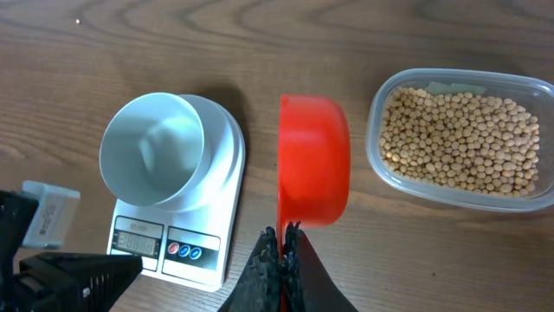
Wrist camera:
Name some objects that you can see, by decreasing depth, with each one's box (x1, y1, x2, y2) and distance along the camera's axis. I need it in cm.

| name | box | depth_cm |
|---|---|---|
| white plastic bowl | [100, 93, 211, 206] | 33.6 |
| white kitchen scale | [107, 94, 245, 291] | 32.4 |
| clear plastic container | [366, 68, 554, 212] | 24.4 |

